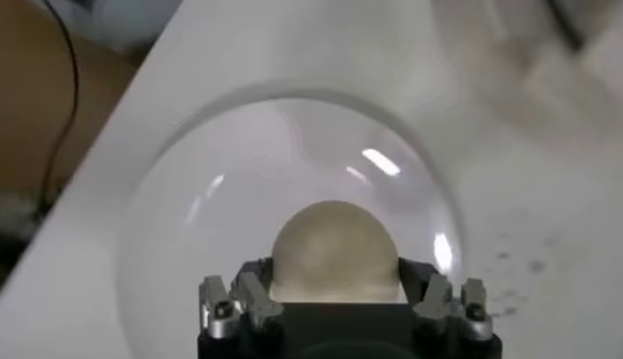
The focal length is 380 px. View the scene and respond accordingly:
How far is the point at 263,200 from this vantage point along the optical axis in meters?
0.366

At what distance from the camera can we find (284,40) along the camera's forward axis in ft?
1.201

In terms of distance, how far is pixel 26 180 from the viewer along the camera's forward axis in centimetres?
102.3

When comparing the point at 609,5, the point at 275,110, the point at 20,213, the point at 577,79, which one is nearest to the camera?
the point at 609,5

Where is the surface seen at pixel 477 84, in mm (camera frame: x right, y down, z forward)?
(173, -99, 391)

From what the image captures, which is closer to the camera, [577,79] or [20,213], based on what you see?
[577,79]

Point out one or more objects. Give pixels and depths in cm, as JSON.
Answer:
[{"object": "bun", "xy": [333, 248], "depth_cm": 21.6}, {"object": "plate", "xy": [203, 194], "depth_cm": 35.6}]

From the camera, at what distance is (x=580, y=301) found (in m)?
0.416

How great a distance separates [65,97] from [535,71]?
1134 mm

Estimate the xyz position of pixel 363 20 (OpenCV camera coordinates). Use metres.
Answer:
(0.052, -0.158, 0.374)

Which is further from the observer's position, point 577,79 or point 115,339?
point 115,339

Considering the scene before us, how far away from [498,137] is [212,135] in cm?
29.1

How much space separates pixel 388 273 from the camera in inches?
8.46

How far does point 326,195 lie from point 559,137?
0.265 m

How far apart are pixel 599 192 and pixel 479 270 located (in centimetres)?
16.4

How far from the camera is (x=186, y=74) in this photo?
35.7cm

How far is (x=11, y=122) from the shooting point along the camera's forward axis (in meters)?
1.018

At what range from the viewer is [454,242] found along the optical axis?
14.82 inches
